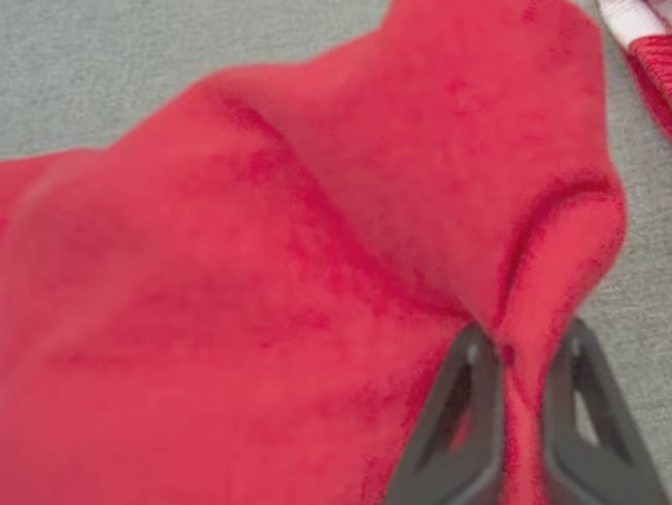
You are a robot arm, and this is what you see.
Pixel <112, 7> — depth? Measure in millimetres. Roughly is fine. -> 308
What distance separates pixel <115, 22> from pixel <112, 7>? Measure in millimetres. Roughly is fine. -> 10
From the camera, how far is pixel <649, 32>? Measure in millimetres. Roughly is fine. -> 222
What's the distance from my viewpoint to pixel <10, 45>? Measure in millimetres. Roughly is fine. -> 306
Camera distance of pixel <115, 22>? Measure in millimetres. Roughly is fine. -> 302
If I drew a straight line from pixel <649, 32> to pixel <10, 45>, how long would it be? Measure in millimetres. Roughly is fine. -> 215
